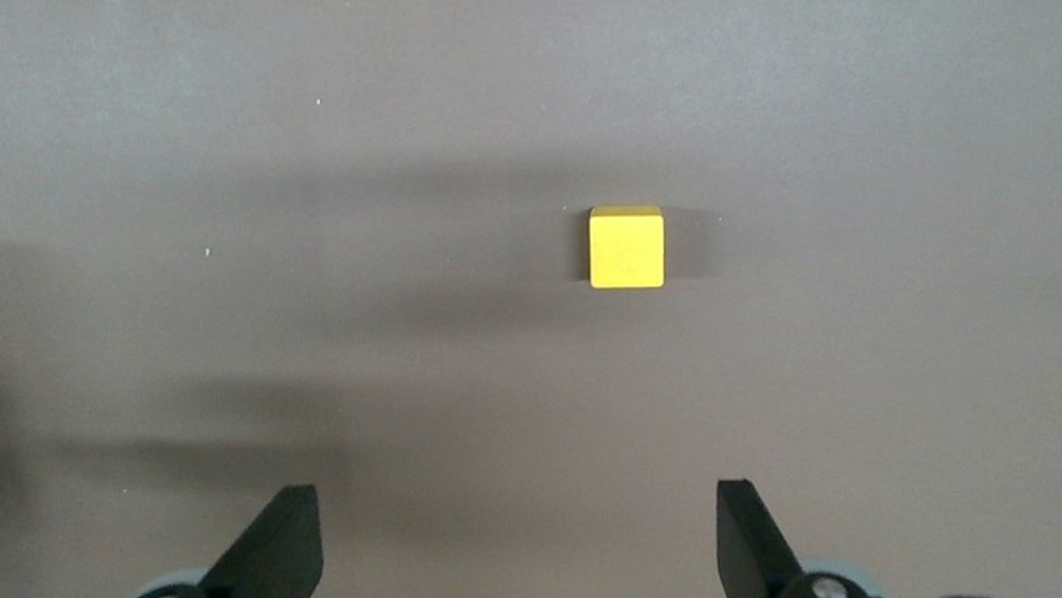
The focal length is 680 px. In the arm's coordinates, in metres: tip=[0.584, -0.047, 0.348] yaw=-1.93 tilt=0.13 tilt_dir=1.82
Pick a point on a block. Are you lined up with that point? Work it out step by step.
Block: pixel (627, 249)
Going straight down, the gripper lands at: (590, 249)
Error right in the image ~ 0.026 m
Error up in the image ~ 0.000 m
Image right, in the arm's axes = (cos(yaw), sin(yaw)) = (cos(-1.93), sin(-1.93)) = (-0.352, -0.936)
Image up, in the arm's axes = (-sin(yaw), cos(yaw)) = (0.936, -0.352)
Move = error right * image right + error up * image up = 0.026 * (-0.352, -0.936) + 0.000 * (0.936, -0.352) = (-0.009, -0.024) m
New position = tip + move = (0.584, -0.047) + (-0.009, -0.024) = (0.575, -0.071) m
Distance to move = sqrt((-0.009)**2 + (-0.024)**2) = 0.026 m
Lined up (within 0.02 m)? 0.026 >= 0.02, so no
